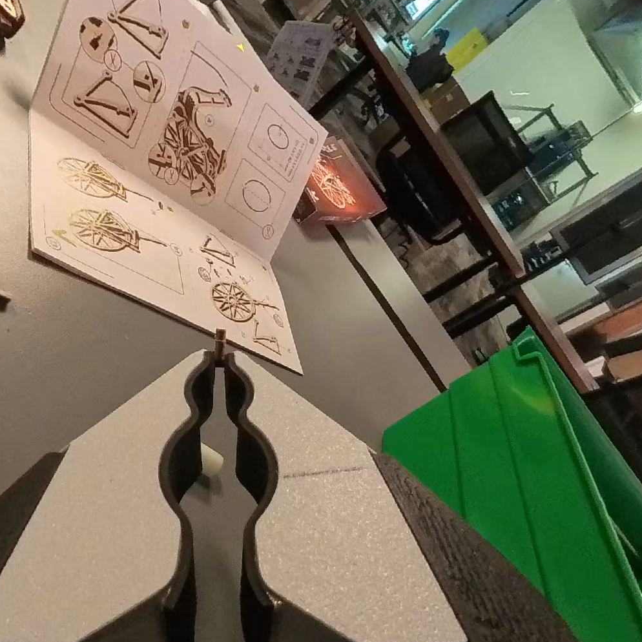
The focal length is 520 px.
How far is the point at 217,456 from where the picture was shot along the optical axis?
0.184m

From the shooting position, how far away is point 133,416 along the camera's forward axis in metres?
0.100

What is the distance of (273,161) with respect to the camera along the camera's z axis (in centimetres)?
33.0

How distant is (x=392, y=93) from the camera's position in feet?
8.192

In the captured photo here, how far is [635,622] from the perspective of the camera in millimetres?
149

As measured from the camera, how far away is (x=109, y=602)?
0.060 meters

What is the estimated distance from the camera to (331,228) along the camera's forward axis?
0.508 metres

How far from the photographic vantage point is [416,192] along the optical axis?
118.22 inches

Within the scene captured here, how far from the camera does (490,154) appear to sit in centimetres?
321.3
